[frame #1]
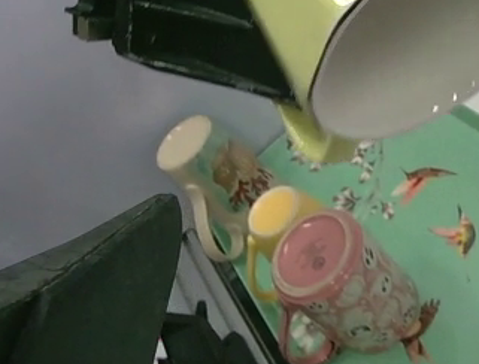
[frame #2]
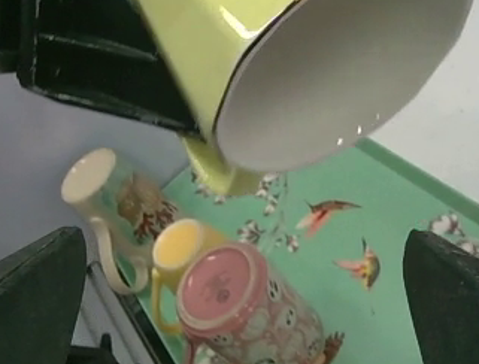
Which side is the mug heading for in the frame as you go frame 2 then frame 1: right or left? right
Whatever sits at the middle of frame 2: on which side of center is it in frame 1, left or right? right
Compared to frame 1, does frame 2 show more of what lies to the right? yes
